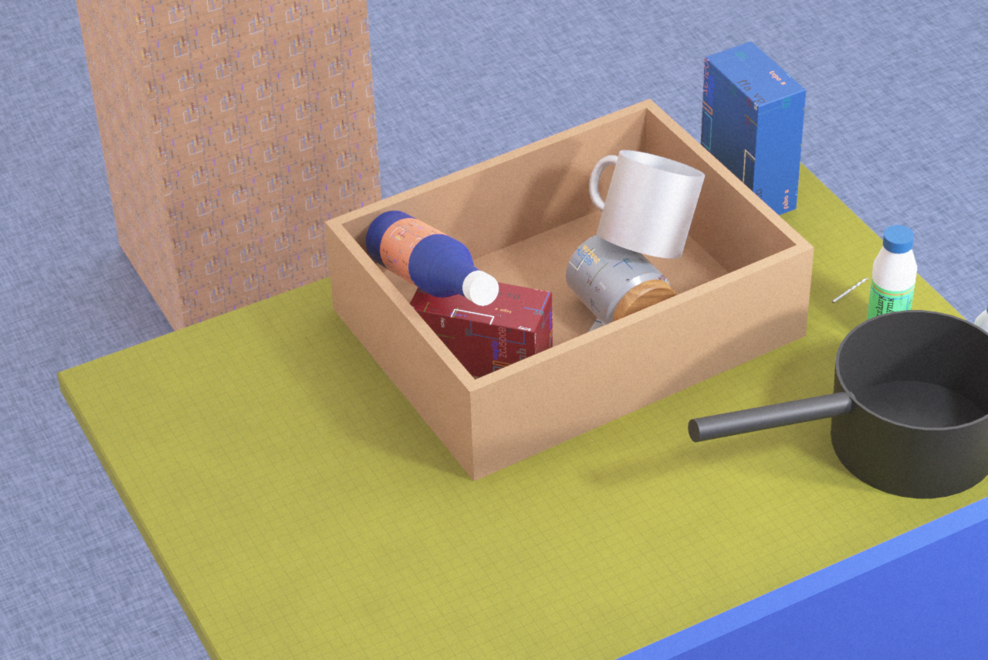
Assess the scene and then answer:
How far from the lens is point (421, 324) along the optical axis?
2168 mm

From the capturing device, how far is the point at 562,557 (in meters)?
2.098

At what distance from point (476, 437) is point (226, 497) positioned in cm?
25.3

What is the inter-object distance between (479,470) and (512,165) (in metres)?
0.370

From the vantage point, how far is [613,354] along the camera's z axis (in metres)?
2.173

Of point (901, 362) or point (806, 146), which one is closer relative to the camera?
point (901, 362)

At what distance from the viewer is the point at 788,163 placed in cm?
242.4

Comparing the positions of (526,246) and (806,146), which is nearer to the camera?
(526,246)

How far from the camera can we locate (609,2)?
445.7 centimetres

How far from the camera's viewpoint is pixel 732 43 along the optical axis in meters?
4.340

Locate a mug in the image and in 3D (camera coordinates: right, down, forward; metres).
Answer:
[647, 202], at (0.155, -0.128, 2.246)

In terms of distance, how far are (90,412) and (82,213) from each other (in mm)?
1789

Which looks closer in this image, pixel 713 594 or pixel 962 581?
pixel 962 581

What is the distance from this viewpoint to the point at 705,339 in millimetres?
2235

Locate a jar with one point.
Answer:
[614,280]

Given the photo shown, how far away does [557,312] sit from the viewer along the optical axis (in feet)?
7.719

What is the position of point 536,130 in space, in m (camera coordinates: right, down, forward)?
(0.080, -0.372, 4.147)

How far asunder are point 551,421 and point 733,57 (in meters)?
0.493

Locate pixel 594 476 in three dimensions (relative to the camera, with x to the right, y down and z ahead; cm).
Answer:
(9.9, 14.3, 217.6)
